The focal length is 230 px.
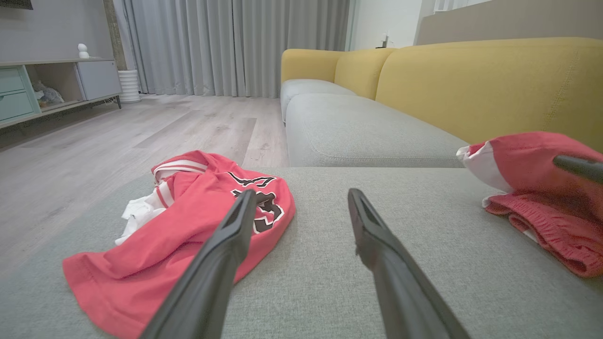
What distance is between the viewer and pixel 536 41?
62.5 centimetres

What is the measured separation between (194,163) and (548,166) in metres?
0.420

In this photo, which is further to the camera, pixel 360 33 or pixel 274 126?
pixel 360 33

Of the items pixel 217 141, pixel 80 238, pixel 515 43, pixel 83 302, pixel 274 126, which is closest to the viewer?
pixel 83 302

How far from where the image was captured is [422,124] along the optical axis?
35.46 inches

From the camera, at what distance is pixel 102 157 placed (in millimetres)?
1315

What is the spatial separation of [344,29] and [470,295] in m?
3.814

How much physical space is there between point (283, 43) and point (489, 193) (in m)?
3.524

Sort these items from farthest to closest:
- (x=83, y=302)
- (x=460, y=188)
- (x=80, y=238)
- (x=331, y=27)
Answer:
(x=331, y=27)
(x=460, y=188)
(x=80, y=238)
(x=83, y=302)

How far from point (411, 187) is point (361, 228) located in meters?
0.323

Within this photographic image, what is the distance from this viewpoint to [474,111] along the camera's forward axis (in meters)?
0.786

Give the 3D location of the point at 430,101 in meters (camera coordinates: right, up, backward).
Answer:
(0.570, 0.348, -1.014)

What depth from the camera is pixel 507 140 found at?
0.831 feet

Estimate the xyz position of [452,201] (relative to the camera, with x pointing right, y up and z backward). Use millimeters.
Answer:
(214, -31, -327)

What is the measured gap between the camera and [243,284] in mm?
199

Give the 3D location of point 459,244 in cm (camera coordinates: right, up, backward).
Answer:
(17.1, -7.1, -24.7)

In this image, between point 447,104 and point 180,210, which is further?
point 447,104

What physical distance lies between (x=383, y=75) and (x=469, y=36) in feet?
1.568

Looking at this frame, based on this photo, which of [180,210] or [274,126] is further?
[274,126]

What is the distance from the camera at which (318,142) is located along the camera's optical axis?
2.244 feet

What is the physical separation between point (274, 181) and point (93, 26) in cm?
340.4

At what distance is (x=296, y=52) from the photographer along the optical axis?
2581mm

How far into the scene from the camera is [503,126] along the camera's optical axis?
67.8 centimetres
